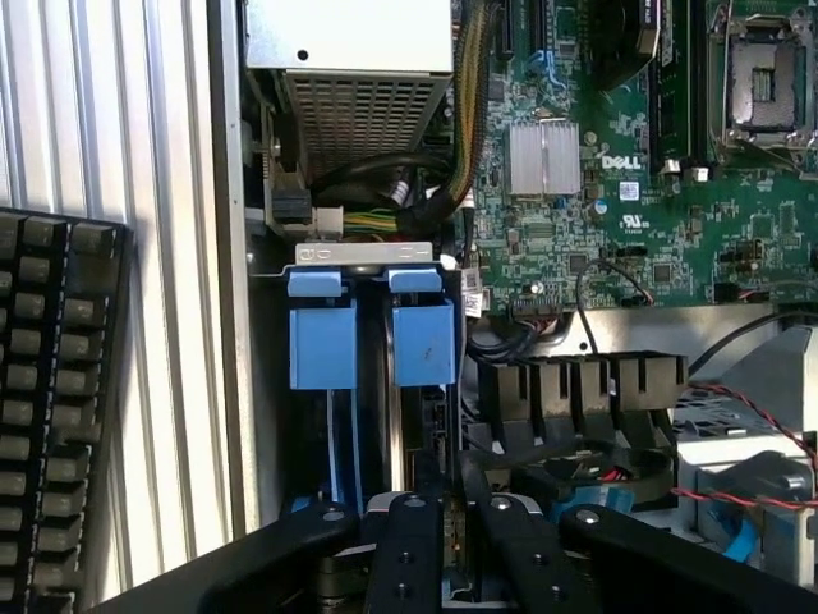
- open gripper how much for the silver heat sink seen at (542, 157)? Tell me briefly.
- Something like 4.7 cm.
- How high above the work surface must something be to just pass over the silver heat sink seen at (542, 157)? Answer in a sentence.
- Its top is 2.6 cm up.
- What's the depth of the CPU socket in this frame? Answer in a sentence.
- The CPU socket sits about 32.9 cm away.
